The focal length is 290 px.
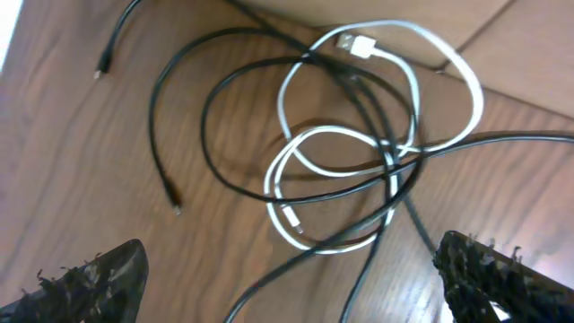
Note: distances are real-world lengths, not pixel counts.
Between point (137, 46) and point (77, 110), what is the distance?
9.3 cm

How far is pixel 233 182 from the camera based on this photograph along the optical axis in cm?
25.4

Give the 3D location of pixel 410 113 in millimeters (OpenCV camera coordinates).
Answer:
(95, -35, 220)

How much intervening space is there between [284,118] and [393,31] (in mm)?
101

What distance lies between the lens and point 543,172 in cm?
20.0

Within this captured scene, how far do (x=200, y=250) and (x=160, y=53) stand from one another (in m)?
0.186

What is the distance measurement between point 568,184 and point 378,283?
148mm

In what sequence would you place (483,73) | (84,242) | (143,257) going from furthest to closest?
(84,242) > (483,73) > (143,257)

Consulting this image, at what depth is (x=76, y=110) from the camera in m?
0.293

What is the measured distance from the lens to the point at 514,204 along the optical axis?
0.670 feet

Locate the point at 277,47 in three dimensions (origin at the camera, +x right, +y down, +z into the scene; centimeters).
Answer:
(-0.6, -9.5, 24.4)

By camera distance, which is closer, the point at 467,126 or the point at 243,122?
the point at 467,126

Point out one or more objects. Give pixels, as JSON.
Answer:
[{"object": "white cable", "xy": [473, 99]}]

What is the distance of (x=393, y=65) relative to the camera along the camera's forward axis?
0.222 metres

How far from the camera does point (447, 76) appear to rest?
0.701 feet

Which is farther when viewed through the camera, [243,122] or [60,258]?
[60,258]

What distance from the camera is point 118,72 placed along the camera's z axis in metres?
0.281

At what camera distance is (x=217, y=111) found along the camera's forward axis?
0.257 meters
